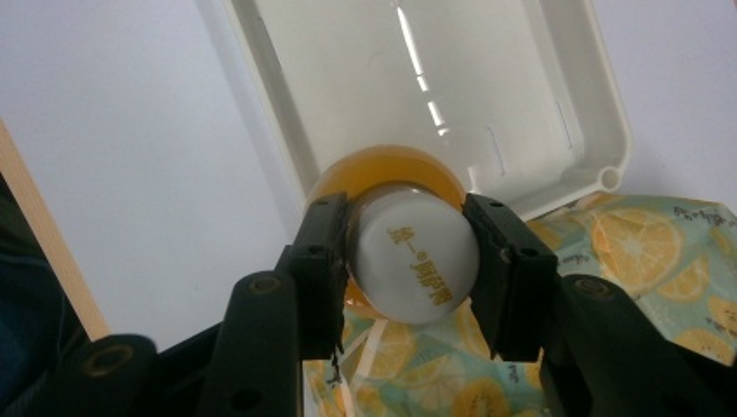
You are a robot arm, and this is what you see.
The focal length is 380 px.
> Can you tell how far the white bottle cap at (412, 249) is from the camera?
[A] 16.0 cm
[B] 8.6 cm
B
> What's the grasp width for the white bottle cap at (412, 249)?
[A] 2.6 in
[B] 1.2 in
B
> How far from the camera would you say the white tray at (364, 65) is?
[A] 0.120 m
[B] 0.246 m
B
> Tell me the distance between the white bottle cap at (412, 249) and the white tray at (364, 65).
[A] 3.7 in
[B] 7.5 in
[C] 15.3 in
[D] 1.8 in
B
